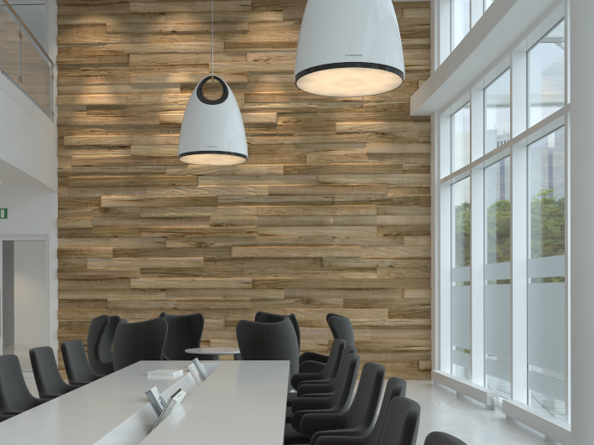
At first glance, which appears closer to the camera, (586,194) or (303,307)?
(586,194)

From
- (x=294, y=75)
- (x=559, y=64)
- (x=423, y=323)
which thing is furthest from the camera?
(x=423, y=323)

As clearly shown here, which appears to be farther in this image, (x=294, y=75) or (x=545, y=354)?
(x=545, y=354)

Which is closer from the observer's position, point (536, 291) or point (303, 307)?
point (536, 291)

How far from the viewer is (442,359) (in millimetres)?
11619

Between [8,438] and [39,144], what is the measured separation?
27.9ft

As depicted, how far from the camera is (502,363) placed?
369 inches

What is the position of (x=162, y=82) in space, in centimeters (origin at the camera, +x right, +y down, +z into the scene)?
(-221, -228, 1247)

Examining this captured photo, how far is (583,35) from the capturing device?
196 inches

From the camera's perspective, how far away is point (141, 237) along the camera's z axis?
12.3 metres

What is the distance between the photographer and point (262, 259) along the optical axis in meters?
12.2

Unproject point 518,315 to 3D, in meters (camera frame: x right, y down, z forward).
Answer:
(2.57, 1.08, 8.58)

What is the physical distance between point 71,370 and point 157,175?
6.12 metres

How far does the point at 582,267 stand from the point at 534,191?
3773mm

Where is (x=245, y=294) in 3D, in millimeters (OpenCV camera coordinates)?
(-846, 1183, 12132)

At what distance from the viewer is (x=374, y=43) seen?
18.6ft

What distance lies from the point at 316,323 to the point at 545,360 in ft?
15.4

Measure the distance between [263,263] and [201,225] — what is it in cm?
120

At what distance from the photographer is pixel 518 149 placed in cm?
877

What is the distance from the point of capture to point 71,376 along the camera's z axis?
21.6 feet

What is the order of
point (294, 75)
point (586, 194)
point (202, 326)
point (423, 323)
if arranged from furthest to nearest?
point (423, 323) → point (202, 326) → point (294, 75) → point (586, 194)

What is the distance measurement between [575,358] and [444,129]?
7494mm

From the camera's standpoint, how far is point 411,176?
12.2 meters
